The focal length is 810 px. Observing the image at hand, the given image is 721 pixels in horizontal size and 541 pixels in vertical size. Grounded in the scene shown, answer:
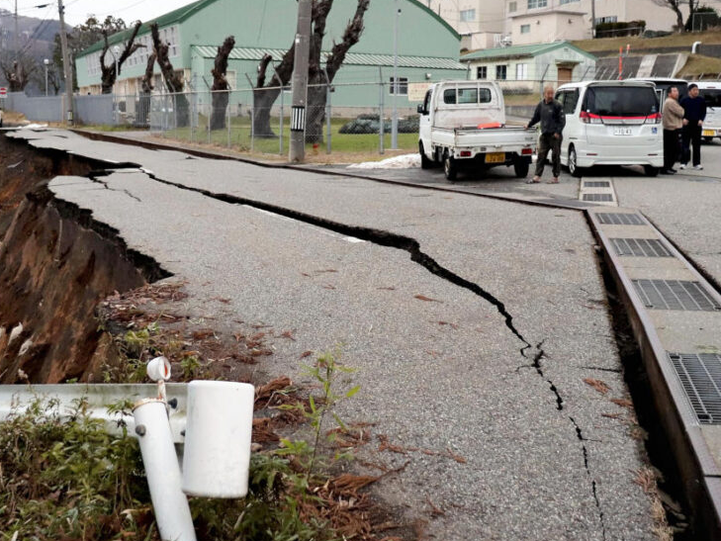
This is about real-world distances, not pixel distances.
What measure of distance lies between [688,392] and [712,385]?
8.4 inches

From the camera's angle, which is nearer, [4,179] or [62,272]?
[62,272]

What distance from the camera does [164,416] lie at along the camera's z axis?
2.83 metres

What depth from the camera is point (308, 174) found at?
1856cm

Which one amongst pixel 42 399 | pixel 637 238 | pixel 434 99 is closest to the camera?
pixel 42 399

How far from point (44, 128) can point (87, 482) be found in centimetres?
4580

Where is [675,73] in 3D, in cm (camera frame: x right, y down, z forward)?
(2069, -1291, 5371)

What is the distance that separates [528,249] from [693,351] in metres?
3.59

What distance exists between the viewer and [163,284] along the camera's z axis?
6.81 meters

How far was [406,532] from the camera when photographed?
9.59 feet

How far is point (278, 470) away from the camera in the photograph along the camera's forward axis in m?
3.00

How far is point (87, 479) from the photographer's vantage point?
2.99m

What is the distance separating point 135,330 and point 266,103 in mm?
24360

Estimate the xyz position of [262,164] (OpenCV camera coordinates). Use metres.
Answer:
(-2.58, -2.78, 21.38)

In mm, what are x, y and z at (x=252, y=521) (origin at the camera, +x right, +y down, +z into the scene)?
(-359, 835, 2706)

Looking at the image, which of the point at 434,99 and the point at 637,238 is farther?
the point at 434,99

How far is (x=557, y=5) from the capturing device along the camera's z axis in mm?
75782

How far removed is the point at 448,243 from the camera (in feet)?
28.8

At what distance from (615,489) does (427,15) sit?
57.4m

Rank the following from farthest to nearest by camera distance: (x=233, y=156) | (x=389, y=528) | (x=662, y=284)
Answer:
1. (x=233, y=156)
2. (x=662, y=284)
3. (x=389, y=528)

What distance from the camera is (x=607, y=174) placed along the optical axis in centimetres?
1712

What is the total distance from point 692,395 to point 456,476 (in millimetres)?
1557

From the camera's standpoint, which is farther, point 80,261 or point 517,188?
point 517,188
